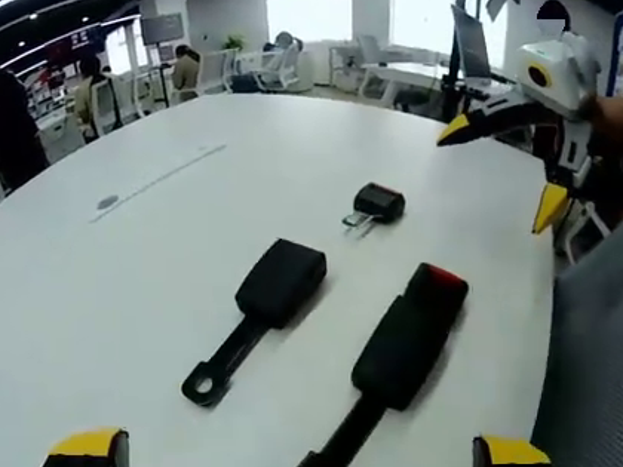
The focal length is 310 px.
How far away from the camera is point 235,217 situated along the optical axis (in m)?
0.363

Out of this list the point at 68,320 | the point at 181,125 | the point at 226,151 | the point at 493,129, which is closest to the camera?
the point at 68,320

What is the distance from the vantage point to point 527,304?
25.5cm

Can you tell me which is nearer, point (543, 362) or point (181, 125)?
point (543, 362)

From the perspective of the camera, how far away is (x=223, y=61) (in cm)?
313.4

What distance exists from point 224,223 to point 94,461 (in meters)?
0.311

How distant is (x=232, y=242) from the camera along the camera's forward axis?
32.7 cm

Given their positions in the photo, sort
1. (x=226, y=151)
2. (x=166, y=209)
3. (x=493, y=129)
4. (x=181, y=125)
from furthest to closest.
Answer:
1. (x=181, y=125)
2. (x=226, y=151)
3. (x=166, y=209)
4. (x=493, y=129)

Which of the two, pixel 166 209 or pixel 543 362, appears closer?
pixel 543 362

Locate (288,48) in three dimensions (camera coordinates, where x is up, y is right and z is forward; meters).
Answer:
(2.424, -0.259, 3.570)

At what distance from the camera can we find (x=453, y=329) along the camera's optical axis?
23.6 centimetres

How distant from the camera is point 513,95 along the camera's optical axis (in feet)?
0.902

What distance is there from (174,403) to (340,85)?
4194 mm

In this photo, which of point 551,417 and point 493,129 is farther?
point 493,129

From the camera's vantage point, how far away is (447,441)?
0.162 m

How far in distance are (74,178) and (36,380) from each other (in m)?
0.493

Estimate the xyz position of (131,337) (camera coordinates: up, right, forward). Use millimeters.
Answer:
(-85, -156, 229)

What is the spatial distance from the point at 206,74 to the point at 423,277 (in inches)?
136.14

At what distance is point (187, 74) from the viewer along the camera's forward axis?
2.880 metres

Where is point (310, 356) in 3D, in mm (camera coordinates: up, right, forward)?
(-90, 0, 220)

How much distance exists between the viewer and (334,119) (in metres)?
0.671

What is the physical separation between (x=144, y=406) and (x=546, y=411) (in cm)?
31.7

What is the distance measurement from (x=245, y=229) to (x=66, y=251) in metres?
0.255
